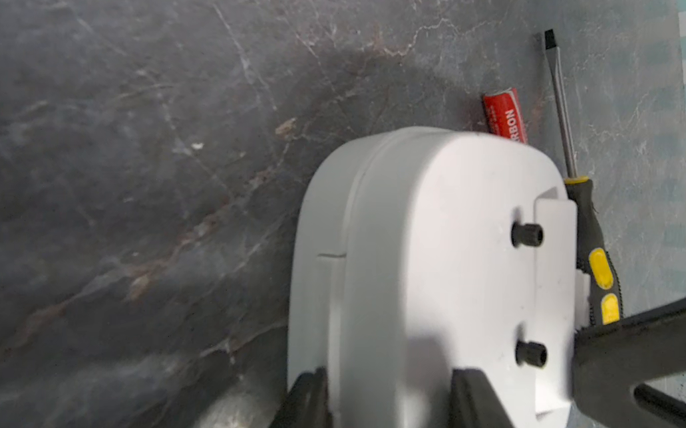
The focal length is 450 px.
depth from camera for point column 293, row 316 0.117m
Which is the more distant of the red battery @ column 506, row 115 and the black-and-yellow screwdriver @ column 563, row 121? the black-and-yellow screwdriver
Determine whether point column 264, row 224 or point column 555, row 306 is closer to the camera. point column 264, row 224
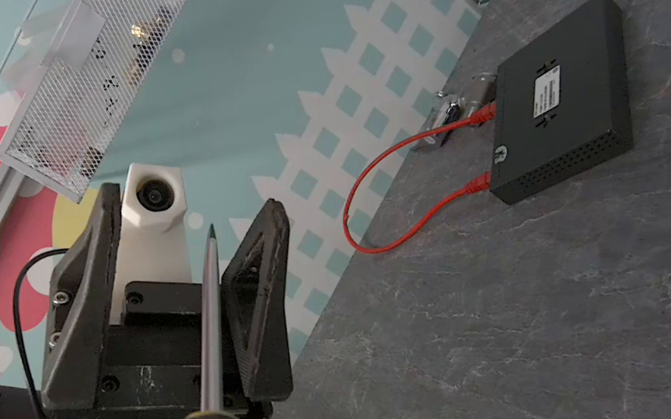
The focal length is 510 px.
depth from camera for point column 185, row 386 0.196m
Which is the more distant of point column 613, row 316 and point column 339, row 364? point column 339, row 364
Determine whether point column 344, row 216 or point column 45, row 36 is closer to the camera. point column 45, row 36
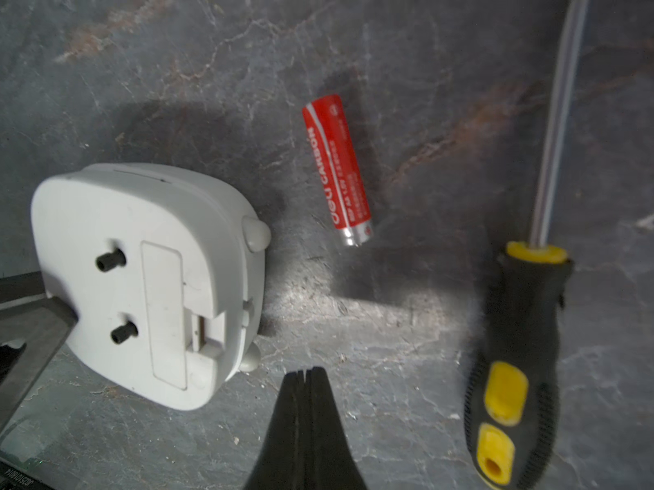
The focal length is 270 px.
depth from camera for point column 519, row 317 0.091m
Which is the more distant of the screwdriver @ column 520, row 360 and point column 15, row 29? point column 15, row 29
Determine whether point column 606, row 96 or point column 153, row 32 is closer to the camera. point column 606, row 96
